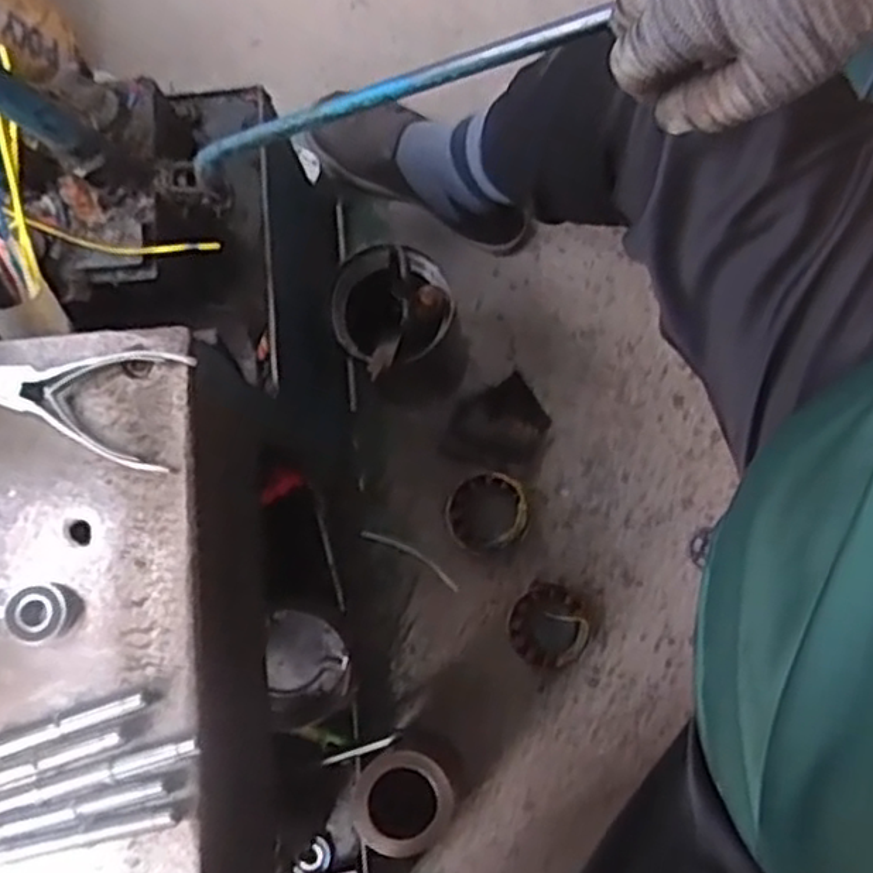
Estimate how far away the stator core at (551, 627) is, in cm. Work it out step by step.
Edge pixels: (549, 582), (549, 674)
Actual size: about 9.6 cm
Size in pixels = 674 - 582 = 92 px
Focal length: about 870 px
Depth = focal length * actual size / size in pixels = 870 * 9.6 / 92 = 90.8 cm
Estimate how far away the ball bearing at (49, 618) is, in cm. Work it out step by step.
Edge pixels: (3, 613), (83, 613)
Actual size: about 4.4 cm
Size in pixels = 83 - 3 = 80 px
Depth = focal length * actual size / size in pixels = 870 * 4.4 / 80 = 47.9 cm
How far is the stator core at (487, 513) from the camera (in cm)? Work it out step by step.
Edge pixels: (444, 513), (530, 513)
Actual size: about 9.0 cm
Size in pixels = 530 - 444 = 86 px
Depth = focal length * actual size / size in pixels = 870 * 9.0 / 86 = 91.0 cm
